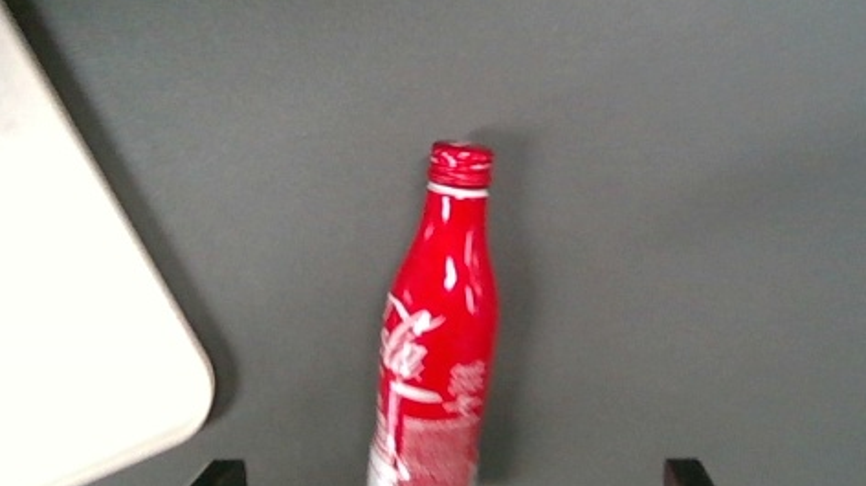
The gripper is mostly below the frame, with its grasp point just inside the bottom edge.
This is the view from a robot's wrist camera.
the 3d offset from hand to the bottle in hand frame
Round it.
left by 0.01 m, up by 0.00 m, forward by 0.15 m

